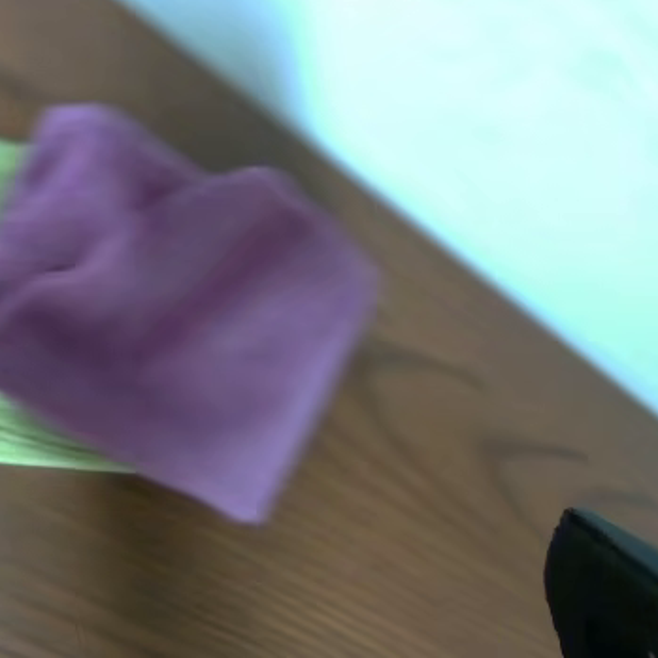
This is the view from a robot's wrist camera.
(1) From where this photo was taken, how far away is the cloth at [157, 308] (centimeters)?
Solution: Approximately 21.2 cm.
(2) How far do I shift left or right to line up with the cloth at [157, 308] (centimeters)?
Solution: About 3.6 cm left.
